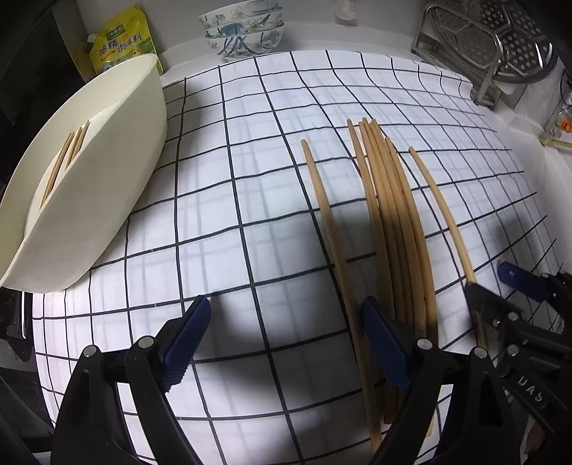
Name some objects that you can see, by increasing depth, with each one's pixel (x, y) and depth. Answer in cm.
wooden chopstick: [363, 359], 10.5 cm
wooden chopstick: [417, 316], 11.1 cm
wooden chopstick: [429, 299], 11.4 cm
wooden chopstick: [385, 296], 11.8 cm
wooden chopstick: [462, 253], 12.8 cm
wooden chopstick: [384, 194], 14.4 cm
checkered tablecloth: [228, 213], 14.4 cm

